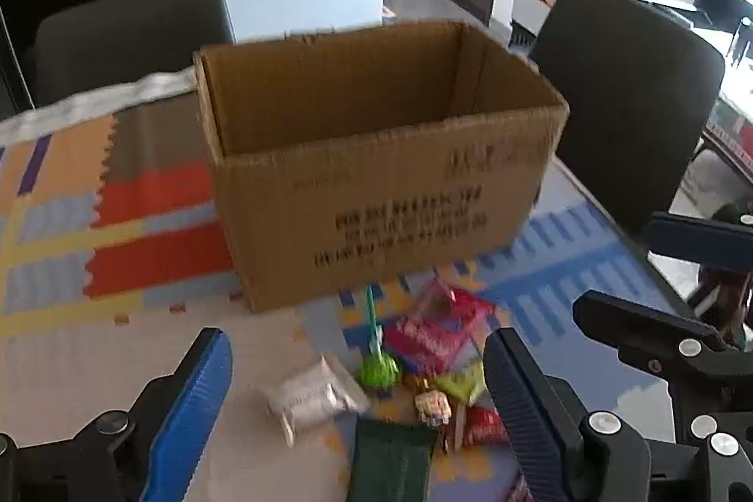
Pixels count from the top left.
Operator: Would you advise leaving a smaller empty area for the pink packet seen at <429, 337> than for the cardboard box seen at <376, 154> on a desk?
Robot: Yes
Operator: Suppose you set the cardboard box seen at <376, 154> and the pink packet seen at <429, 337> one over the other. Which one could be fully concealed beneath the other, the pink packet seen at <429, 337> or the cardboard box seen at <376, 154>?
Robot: The pink packet
